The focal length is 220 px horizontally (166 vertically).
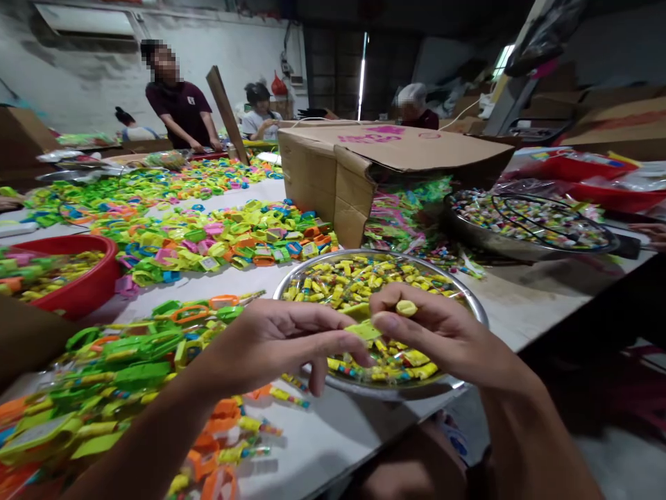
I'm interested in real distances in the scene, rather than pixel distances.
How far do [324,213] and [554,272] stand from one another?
24.90 inches

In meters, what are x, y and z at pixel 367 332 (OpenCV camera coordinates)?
(0.026, 0.082, 0.164)

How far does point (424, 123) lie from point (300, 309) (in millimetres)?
2160

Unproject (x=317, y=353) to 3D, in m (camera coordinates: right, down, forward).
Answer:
(-0.011, 0.098, 0.154)

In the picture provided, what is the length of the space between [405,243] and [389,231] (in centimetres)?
6.9

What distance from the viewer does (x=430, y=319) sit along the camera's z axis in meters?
0.18

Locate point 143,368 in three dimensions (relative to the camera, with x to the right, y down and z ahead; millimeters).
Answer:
(-249, 205, 272)

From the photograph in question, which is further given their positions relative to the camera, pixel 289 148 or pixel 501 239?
pixel 289 148

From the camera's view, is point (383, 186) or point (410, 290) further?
point (383, 186)

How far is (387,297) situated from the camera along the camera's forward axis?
0.585 ft

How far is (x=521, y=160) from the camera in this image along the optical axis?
95.3 centimetres

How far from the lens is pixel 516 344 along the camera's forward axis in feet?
1.32

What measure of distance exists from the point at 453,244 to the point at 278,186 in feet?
3.21

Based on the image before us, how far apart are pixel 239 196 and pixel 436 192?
88.4 cm

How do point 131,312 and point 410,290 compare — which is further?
point 131,312

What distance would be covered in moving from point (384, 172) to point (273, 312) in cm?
66.2

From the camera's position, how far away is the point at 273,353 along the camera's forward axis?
0.485 feet

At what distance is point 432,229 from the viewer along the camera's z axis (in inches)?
24.61

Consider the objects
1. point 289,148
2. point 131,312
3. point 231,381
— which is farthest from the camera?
point 289,148

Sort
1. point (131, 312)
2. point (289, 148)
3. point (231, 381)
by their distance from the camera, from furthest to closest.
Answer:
point (289, 148)
point (131, 312)
point (231, 381)

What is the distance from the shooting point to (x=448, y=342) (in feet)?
0.52

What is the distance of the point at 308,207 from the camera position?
0.75m

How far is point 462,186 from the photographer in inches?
33.46
